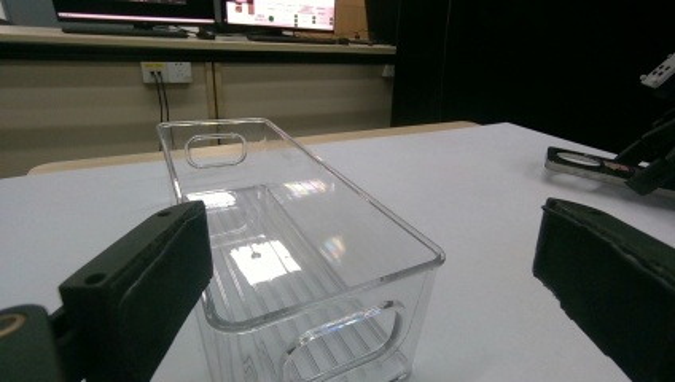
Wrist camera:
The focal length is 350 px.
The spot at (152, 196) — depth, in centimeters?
34.6 centimeters
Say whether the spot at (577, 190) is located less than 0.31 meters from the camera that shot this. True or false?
false
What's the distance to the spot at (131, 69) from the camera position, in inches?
49.3 inches
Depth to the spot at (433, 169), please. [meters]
0.456 meters
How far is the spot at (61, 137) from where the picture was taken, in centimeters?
122.1 centimeters
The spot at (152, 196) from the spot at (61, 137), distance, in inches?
47.3 inches
